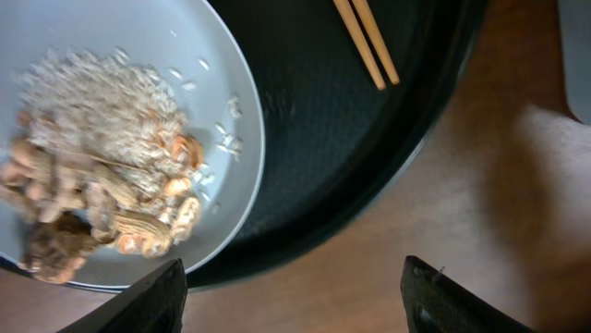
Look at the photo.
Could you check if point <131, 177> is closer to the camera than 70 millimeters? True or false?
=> False.
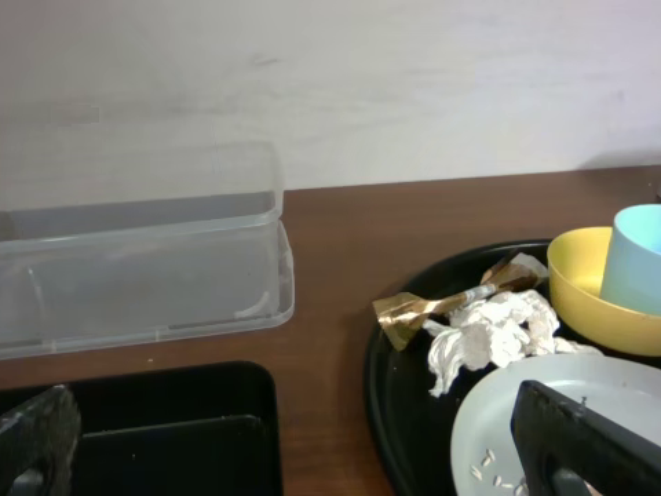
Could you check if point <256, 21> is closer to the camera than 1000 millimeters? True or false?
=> True.
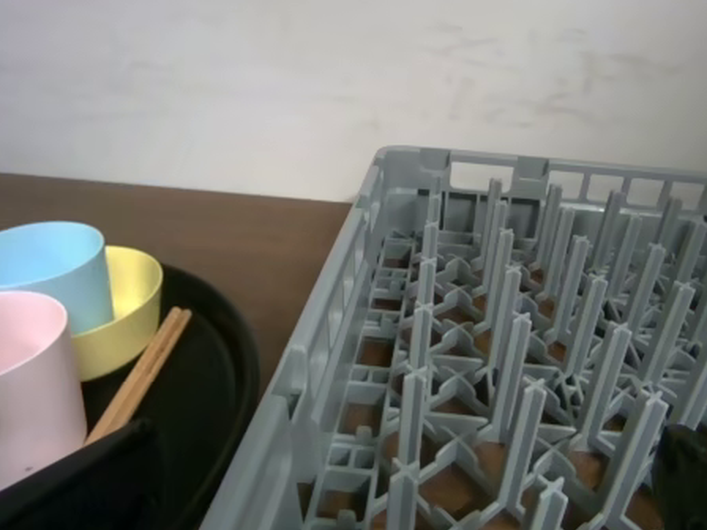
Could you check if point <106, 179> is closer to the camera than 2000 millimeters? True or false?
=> True.
